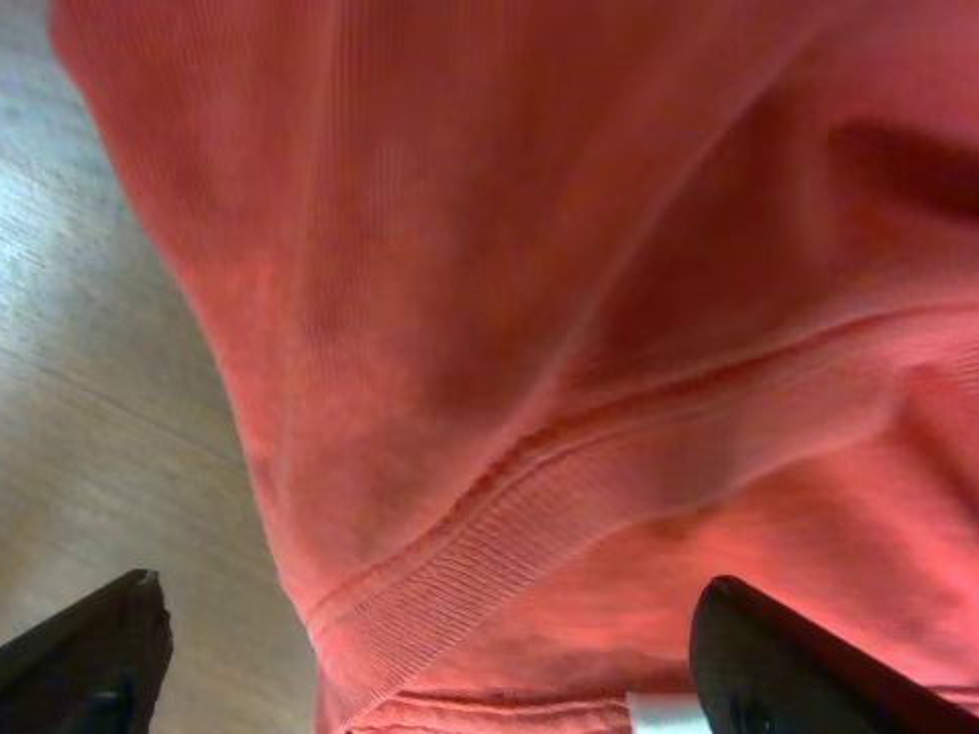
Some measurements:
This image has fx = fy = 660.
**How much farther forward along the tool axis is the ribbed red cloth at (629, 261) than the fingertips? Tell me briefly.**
It's 2 inches.

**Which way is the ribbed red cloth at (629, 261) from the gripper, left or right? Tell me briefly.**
Right!

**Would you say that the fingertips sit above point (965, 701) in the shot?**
Yes.

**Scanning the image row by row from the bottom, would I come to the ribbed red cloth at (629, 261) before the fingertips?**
No.

